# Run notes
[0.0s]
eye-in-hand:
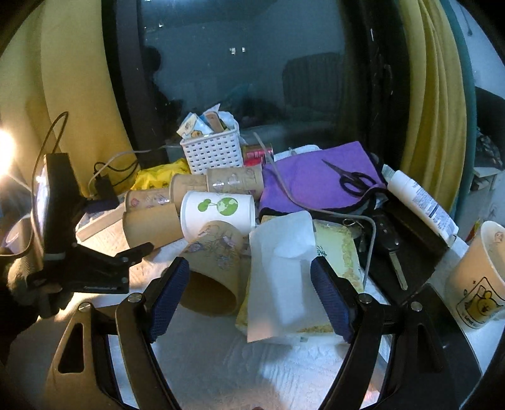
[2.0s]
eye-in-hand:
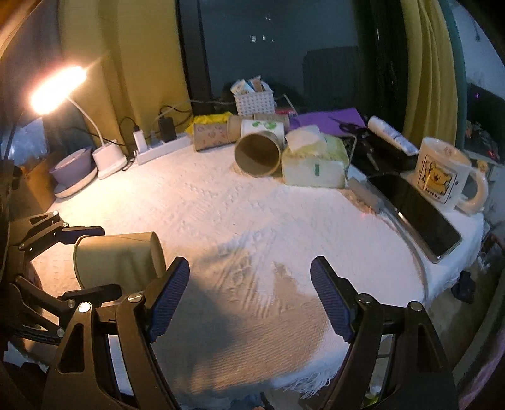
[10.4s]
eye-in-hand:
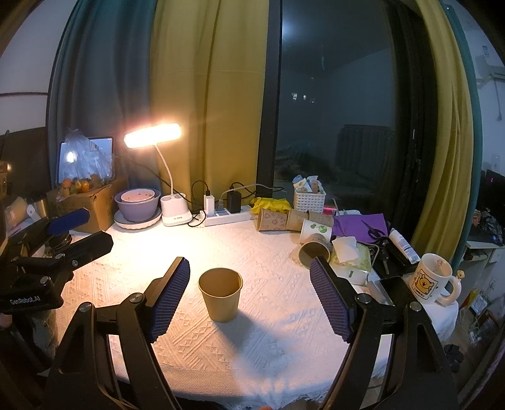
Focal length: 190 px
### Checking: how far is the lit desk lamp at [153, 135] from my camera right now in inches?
Around 16.7 in

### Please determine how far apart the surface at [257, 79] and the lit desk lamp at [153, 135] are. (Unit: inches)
Around 13.6 in

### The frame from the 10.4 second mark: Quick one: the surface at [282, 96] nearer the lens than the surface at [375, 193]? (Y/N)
Y

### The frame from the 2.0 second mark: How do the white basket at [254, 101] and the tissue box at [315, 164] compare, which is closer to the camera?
The tissue box

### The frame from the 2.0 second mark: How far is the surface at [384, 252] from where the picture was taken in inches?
Around 6.4 in

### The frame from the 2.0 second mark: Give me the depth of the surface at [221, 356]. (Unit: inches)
Around 4.5 in

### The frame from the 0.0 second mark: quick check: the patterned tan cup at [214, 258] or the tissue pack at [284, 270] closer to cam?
The tissue pack

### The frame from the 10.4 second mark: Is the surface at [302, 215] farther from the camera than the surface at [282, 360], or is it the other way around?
The surface at [302, 215]

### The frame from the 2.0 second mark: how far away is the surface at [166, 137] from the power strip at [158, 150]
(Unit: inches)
Around 1.7 in

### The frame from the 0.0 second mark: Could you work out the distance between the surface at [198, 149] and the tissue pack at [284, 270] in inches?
Around 9.9 in

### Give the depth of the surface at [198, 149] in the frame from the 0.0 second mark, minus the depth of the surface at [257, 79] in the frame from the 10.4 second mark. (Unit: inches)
-7.5 in

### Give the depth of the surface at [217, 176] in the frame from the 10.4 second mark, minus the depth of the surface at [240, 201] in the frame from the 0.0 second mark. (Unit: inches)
16.4 in

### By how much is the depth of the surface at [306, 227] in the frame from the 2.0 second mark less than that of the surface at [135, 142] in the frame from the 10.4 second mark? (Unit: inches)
8.3 in

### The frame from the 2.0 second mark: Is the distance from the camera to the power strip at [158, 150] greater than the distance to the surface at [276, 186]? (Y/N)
Y

